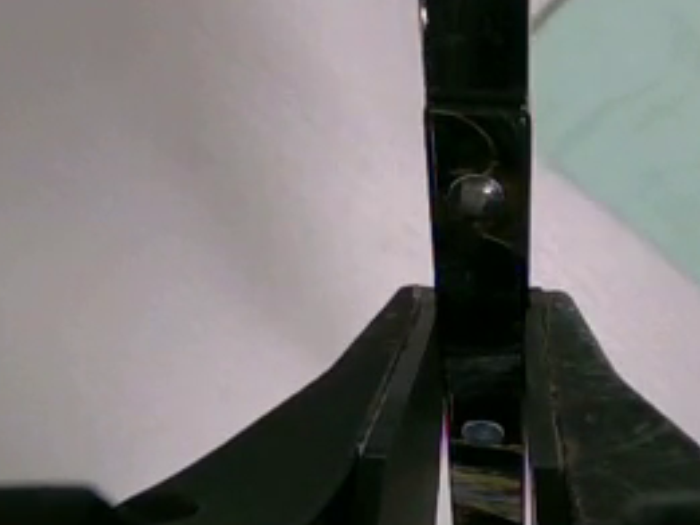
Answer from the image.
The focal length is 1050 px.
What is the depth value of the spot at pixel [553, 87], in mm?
221
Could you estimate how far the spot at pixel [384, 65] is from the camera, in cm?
22.2
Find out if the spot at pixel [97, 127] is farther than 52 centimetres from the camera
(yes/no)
no
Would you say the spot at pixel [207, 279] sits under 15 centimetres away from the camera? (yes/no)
no
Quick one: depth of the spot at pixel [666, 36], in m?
0.212
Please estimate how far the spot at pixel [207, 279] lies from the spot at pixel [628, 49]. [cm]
11.0
